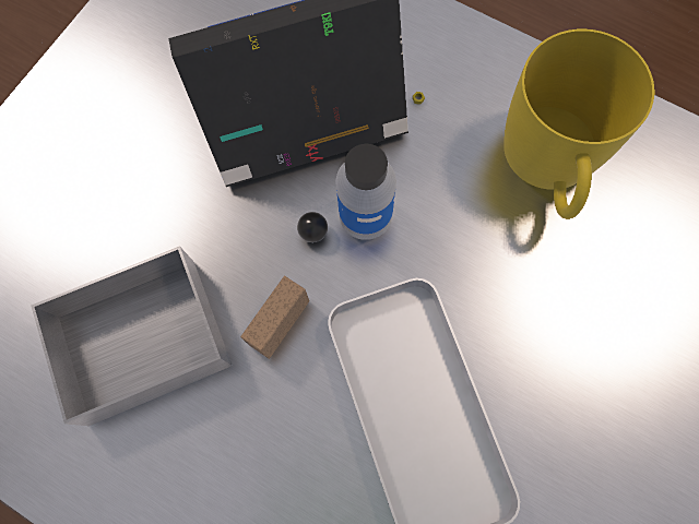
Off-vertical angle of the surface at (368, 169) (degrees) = 90
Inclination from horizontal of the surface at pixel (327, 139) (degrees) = 70
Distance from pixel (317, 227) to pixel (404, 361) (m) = 0.128
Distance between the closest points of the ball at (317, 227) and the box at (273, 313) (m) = 0.040
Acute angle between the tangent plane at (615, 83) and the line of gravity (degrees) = 2
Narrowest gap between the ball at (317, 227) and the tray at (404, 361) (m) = 0.058
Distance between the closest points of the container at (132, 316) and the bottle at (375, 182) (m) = 0.126
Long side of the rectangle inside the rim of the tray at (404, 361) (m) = 0.188
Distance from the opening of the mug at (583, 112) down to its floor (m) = 0.097
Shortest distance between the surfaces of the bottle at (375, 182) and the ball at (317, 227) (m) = 0.012
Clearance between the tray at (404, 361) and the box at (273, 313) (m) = 0.023
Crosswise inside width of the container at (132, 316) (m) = 0.090
